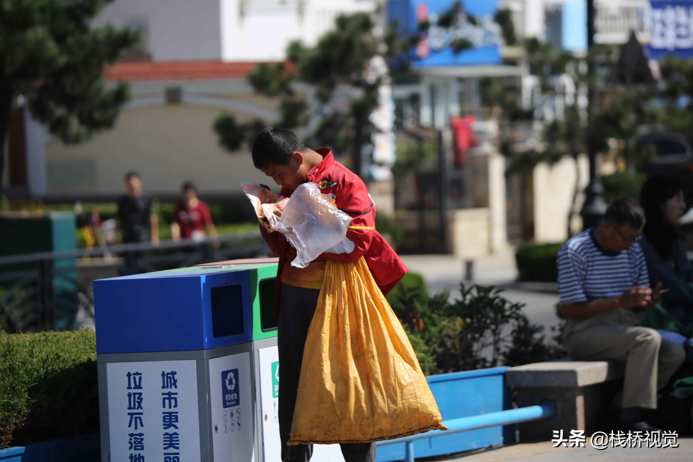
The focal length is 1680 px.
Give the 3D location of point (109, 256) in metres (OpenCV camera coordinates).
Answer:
(-4.47, 0.48, 31.64)

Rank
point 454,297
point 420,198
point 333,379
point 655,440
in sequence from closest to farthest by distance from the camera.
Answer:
point 333,379
point 655,440
point 454,297
point 420,198

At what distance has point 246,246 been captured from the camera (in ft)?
84.8

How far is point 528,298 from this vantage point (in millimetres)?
26516

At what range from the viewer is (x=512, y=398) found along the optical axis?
35.9 ft

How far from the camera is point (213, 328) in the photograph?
294 inches

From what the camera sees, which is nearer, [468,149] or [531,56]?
[531,56]

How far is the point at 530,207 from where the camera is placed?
45344mm

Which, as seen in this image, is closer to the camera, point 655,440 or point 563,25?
point 655,440

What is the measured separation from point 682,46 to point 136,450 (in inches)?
2303

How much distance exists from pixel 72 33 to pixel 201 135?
21.6 m

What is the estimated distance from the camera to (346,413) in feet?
22.5

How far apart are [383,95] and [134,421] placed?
113ft

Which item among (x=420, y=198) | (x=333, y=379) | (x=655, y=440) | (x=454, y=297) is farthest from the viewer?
(x=420, y=198)

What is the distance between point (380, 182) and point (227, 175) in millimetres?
4331

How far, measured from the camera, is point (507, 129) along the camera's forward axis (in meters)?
40.2

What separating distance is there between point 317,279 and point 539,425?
3722 millimetres

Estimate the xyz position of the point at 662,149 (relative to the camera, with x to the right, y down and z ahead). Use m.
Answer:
(8.73, -2.26, 46.41)

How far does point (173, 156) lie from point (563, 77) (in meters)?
12.4

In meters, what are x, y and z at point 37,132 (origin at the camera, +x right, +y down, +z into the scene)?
(-8.08, -2.58, 43.94)

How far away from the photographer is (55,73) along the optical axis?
2144cm

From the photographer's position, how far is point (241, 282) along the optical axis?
7762 millimetres

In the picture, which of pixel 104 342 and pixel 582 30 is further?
pixel 582 30
